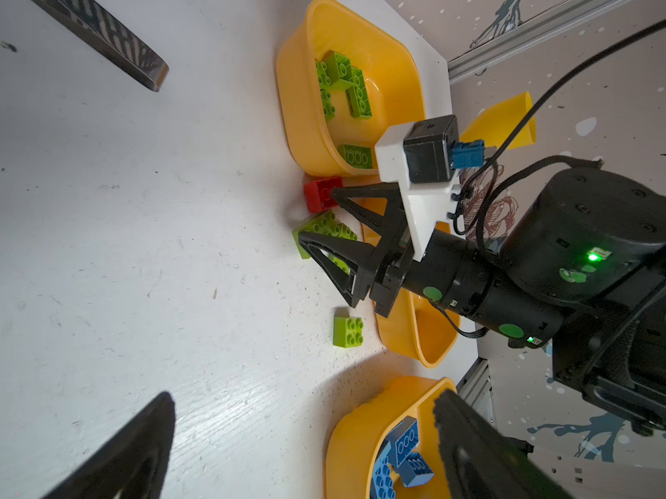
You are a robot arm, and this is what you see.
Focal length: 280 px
The spot at pixel (303, 75) has a depth from the camera of 10 inches.
The z-distance from the camera to the spot at pixel (416, 161) is 7 inches.
The depth of the spot at pixel (567, 186) is 7 inches.
The distance from the camera to the spot at pixel (336, 130) is 14 inches.
Straight-line distance, the spot at pixel (602, 66) to the spot at pixel (230, 36): 29 inches.
In this photo, of the spot at pixel (111, 70) and the spot at pixel (602, 66), the more distant one is the spot at pixel (602, 66).
Measured point to point, the spot at pixel (336, 130) and the spot at pixel (303, 75) are 4 inches apart.
